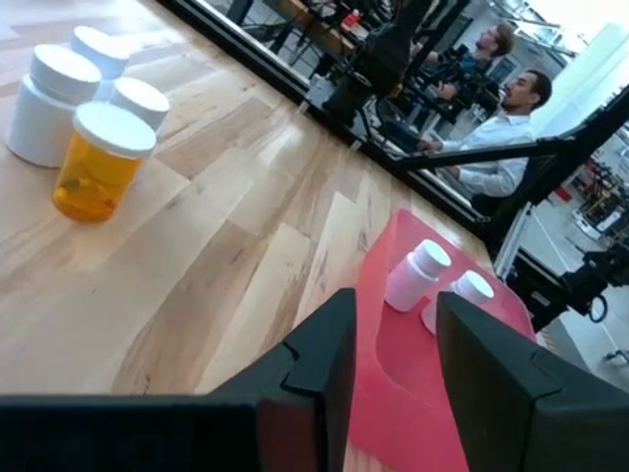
- Find which of the orange pill bottle and the cap at (93, 43) lies farther from the camera.
- the cap
- Longest visible extent of the orange pill bottle?
- 7.6 centimeters
